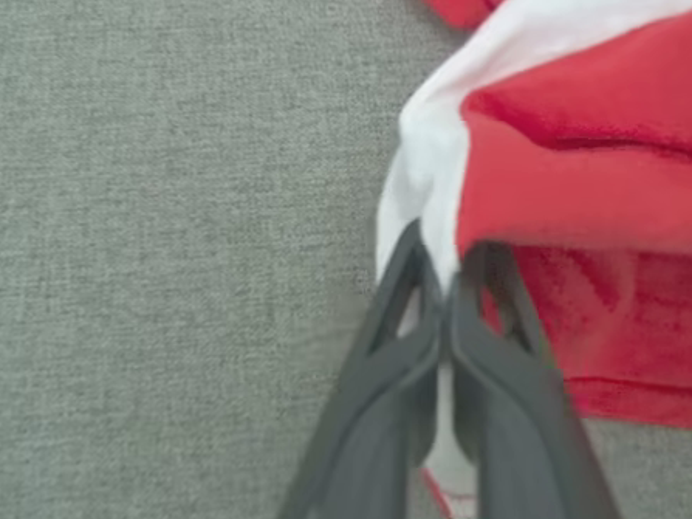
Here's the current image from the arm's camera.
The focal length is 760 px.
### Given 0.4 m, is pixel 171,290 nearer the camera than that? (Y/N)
Y.

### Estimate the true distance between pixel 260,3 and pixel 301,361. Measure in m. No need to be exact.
0.09

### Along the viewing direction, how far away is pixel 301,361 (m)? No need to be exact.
0.15

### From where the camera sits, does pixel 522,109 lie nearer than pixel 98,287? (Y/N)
Y.

